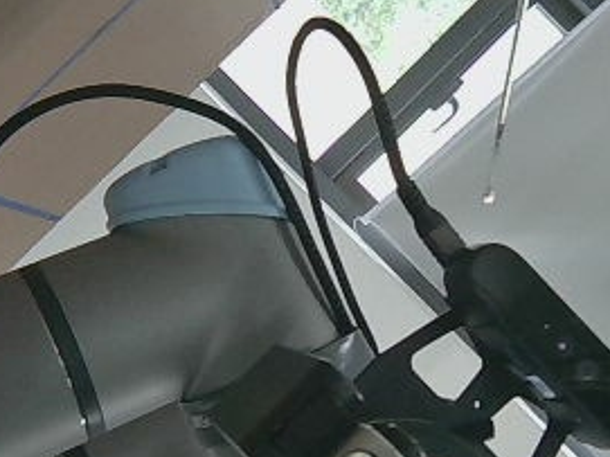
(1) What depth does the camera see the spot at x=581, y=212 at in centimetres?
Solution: about 261.9 centimeters
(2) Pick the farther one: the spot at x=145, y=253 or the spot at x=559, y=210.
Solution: the spot at x=559, y=210
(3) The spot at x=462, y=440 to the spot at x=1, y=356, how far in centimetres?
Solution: about 18.9 centimeters
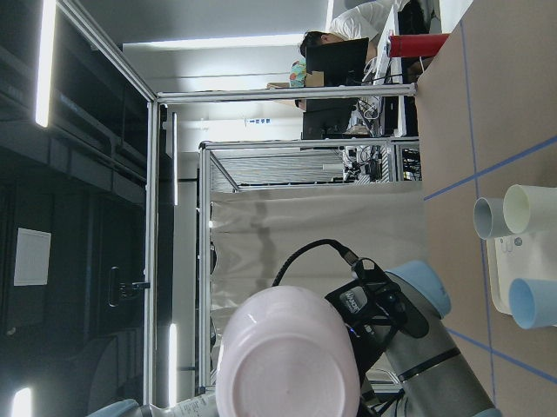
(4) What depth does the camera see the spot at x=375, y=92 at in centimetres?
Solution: about 136.9 centimeters
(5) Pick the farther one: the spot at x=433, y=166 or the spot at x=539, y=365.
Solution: the spot at x=433, y=166
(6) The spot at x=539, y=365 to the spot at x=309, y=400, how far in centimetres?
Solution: about 66.2 centimeters
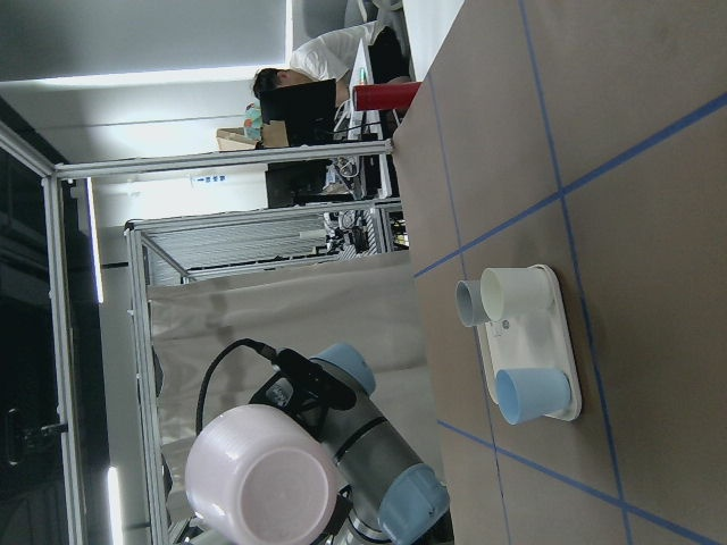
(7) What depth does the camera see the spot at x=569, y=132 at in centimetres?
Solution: about 65.9 centimeters
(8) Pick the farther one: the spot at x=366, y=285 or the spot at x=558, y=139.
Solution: the spot at x=366, y=285
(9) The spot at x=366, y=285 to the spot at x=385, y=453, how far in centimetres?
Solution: about 151.0 centimeters
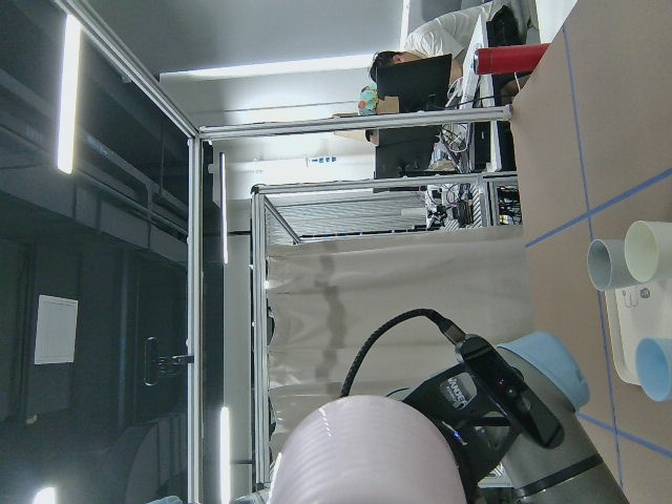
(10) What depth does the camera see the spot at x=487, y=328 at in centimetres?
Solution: about 184.4 centimeters
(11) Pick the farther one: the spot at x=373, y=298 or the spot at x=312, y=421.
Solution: the spot at x=373, y=298
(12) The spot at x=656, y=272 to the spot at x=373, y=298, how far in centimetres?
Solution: about 136.0 centimeters
